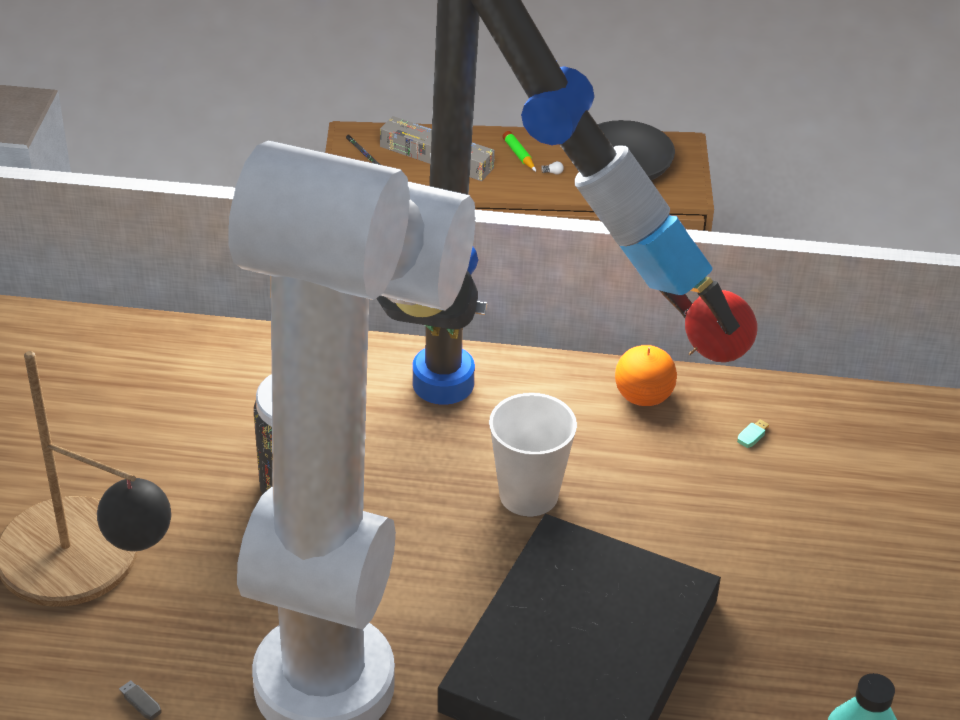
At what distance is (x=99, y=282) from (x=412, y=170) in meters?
0.832

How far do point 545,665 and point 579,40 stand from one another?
2.533 metres

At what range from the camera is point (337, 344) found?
1.443m

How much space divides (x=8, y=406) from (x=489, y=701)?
0.664 meters

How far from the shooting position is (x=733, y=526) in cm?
190.5

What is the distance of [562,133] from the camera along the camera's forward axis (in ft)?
5.684

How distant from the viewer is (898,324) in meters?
2.116

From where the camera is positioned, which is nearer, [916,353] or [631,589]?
[631,589]

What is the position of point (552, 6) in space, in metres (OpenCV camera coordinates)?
(0.162, -0.790, 4.151)

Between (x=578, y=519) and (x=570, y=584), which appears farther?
(x=578, y=519)

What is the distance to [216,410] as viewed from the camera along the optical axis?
6.607ft

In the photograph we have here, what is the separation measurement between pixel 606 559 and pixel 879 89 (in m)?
2.367

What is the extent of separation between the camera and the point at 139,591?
1.824 metres

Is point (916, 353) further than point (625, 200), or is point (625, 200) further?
point (916, 353)

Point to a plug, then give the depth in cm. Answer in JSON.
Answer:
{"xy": [752, 434], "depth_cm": 199.3}

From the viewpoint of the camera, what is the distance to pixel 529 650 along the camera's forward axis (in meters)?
1.732

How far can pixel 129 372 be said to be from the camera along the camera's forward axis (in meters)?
2.055

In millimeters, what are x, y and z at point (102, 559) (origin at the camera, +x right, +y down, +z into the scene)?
(-373, 197, 1835)
